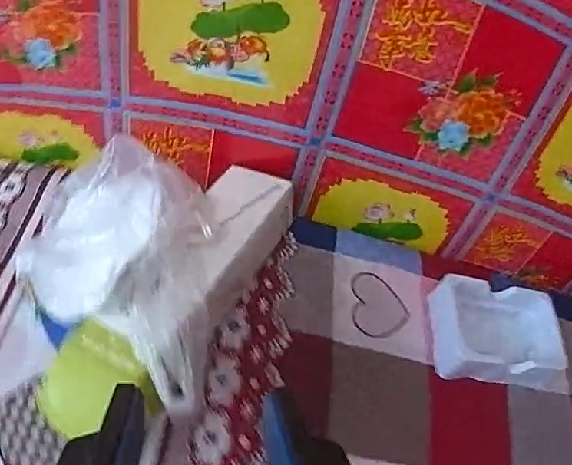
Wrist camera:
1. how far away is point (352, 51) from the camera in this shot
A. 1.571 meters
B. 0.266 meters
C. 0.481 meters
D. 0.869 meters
B.
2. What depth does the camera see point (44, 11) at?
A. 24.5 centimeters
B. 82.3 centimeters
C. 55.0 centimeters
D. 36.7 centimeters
A.
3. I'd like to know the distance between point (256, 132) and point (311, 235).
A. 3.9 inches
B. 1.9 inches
A.
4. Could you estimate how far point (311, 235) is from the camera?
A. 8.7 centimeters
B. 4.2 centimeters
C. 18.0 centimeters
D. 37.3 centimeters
D.
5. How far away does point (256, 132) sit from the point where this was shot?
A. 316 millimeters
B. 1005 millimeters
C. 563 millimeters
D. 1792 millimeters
A.
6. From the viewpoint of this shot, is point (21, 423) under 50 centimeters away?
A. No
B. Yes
B.
